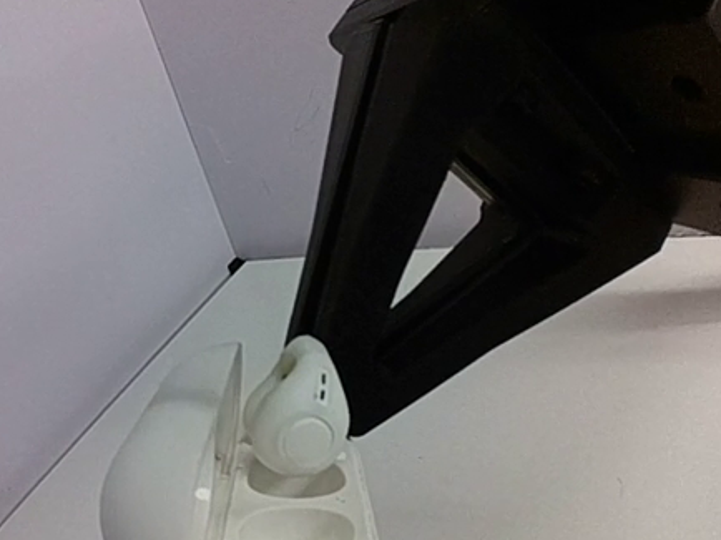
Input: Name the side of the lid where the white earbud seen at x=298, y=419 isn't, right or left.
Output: Left
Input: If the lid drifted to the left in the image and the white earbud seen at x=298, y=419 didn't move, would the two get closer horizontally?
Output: No
